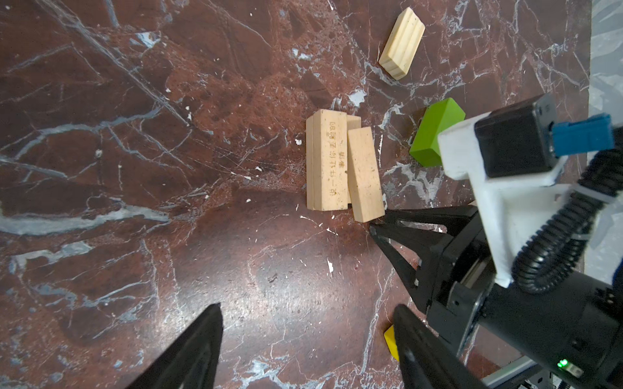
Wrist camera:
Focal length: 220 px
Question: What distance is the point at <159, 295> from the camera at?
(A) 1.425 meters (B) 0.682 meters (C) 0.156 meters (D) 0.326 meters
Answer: (C)

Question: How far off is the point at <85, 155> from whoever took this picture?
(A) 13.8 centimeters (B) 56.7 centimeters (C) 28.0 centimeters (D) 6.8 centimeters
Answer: (A)

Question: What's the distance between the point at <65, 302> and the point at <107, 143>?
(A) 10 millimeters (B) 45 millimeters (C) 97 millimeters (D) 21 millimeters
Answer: (C)

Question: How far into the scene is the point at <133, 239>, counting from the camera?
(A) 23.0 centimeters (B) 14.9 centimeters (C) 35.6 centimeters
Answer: (B)

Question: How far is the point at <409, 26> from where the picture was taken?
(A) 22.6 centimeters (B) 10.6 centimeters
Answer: (A)

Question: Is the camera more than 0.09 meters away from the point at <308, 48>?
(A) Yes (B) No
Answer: (A)

